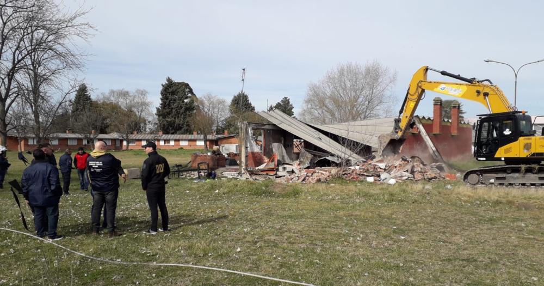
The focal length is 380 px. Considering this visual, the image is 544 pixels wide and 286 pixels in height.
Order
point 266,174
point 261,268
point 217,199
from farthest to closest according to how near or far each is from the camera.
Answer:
point 266,174
point 217,199
point 261,268

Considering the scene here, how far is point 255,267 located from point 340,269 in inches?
49.6

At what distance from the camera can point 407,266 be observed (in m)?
5.76

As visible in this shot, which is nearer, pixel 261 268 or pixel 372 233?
pixel 261 268

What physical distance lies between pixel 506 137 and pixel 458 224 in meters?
8.15

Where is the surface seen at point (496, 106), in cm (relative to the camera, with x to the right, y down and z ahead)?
(966, -157, 1636)

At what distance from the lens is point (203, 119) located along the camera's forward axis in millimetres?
65875

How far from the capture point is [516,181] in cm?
1512

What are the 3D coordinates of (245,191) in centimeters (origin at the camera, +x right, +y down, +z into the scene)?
(-100, 184, 1441)

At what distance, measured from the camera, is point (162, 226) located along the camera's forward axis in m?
8.03

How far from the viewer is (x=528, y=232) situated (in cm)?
819

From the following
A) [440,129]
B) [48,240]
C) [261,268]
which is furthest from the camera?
[440,129]

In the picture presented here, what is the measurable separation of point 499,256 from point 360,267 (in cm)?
253

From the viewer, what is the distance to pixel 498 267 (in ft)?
18.9

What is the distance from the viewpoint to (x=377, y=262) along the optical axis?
5926mm

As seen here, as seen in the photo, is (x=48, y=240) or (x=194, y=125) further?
(x=194, y=125)

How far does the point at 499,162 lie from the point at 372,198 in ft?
46.2

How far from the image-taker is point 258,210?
10.9 metres

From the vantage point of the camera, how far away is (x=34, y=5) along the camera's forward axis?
17859 millimetres

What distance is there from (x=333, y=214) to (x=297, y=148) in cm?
1775

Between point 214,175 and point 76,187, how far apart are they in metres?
6.37

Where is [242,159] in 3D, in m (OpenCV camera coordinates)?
(-1.57, 0.86, 20.12)

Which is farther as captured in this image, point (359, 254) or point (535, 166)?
point (535, 166)
